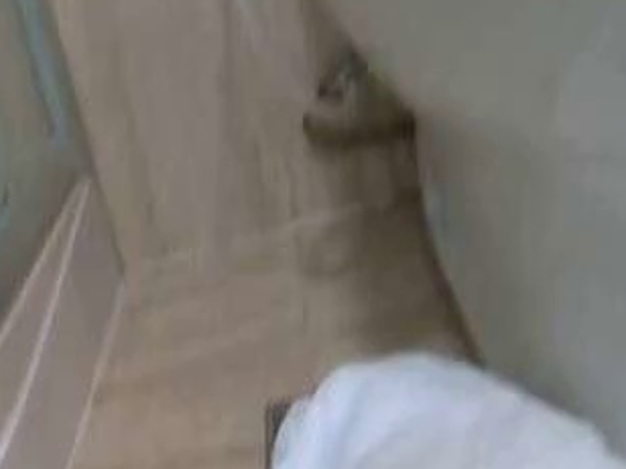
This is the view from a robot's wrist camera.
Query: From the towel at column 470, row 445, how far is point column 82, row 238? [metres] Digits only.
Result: 0.580
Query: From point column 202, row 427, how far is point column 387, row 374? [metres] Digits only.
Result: 0.247
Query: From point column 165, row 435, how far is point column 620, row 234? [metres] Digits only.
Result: 0.487
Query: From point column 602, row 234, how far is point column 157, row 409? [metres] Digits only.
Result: 0.512
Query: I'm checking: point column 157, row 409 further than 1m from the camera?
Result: no
